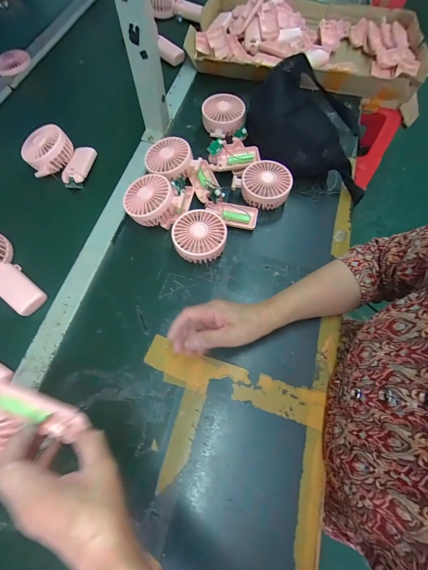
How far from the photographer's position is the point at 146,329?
39.6 centimetres

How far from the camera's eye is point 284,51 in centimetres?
61.4

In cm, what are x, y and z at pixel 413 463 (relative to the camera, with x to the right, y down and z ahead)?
(15.1, 13.6, 19.6)

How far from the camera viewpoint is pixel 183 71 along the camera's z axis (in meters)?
0.639

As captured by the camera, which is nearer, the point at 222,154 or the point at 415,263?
the point at 415,263

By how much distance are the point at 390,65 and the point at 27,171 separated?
2.835 feet

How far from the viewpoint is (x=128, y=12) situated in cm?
37.4

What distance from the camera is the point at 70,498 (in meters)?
0.213

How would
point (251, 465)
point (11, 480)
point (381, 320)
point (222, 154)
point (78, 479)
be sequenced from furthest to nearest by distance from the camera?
1. point (222, 154)
2. point (251, 465)
3. point (381, 320)
4. point (78, 479)
5. point (11, 480)

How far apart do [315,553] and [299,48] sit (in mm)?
979

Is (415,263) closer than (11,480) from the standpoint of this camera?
No

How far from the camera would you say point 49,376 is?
1.207ft

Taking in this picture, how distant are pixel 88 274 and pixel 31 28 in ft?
3.279

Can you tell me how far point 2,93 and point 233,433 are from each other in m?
0.882

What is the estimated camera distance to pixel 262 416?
1.143 ft

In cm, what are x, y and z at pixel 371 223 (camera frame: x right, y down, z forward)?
(87.5, -34.0, 143.5)

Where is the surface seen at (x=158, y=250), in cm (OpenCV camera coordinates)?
(-9.7, -6.0, 44.8)

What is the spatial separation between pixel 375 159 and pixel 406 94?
30.49 inches

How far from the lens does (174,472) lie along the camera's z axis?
12.76 inches

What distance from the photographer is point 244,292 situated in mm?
416

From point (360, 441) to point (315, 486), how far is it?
4.75 inches

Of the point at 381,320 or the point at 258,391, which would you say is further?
the point at 258,391

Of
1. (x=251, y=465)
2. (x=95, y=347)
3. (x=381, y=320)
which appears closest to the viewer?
(x=381, y=320)
